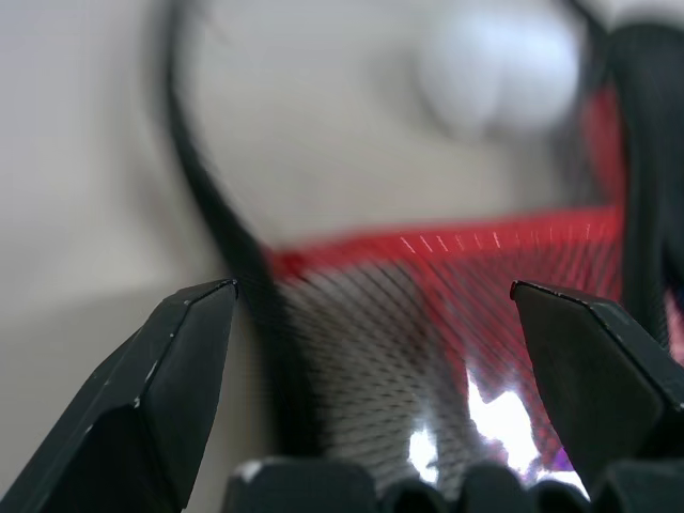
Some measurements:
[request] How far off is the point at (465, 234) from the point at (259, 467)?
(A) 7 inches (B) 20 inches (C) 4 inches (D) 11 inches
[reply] C
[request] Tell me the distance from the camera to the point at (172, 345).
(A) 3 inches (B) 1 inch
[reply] A
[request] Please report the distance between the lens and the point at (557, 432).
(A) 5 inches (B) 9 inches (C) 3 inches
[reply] C
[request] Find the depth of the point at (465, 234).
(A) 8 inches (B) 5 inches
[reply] B
